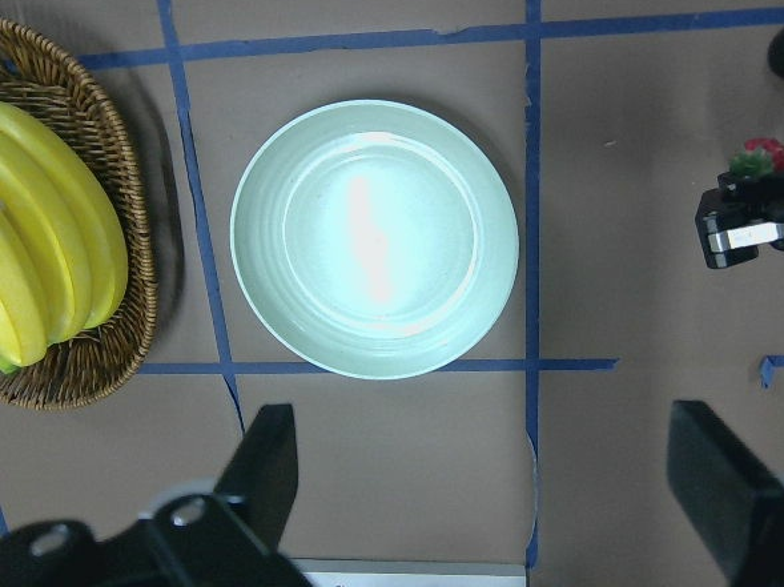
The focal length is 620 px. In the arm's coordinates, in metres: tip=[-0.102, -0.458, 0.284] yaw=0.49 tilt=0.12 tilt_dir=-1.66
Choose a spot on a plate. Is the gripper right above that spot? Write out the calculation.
Plate: pixel (374, 226)
Spot straight below the gripper: (487, 203)
Error right in the picture ~ -0.079 m
Error up in the picture ~ -0.019 m
Picture right, in the arm's axes = (cos(yaw), sin(yaw)) = (cos(0.49), sin(0.49)) = (0.882, 0.471)
Picture up, in the arm's axes = (-sin(yaw), cos(yaw)) = (-0.471, 0.882)
Move = error right * picture right + error up * picture up = -0.079 * (0.882, 0.471) + (-0.019) * (-0.471, 0.882) = (-0.061, -0.054) m
New position = tip + move = (-0.102, -0.458) + (-0.061, -0.054) = (-0.163, -0.512) m
Length of the move = sqrt((-0.061)**2 + (-0.054)**2) = 0.081 m
Lined up (within 0.02 m)? 0.081 >= 0.02, so no
